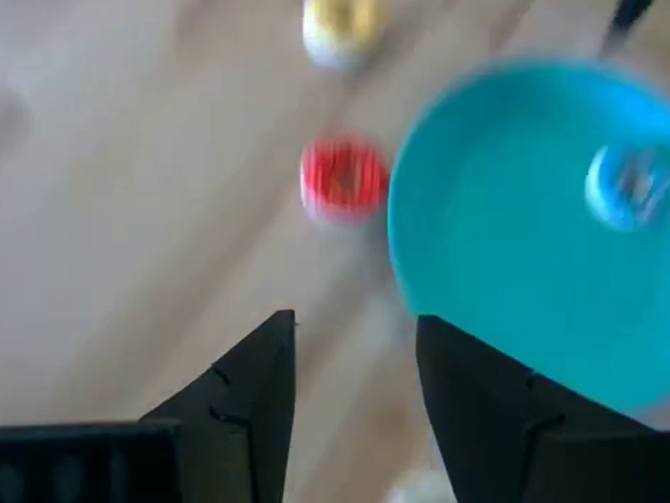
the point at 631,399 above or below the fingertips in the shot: Below.
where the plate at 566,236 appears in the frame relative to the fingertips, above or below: Above.
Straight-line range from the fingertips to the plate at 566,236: 0.24m.
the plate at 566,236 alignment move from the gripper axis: Right by 0.15m, then down by 0.04m.
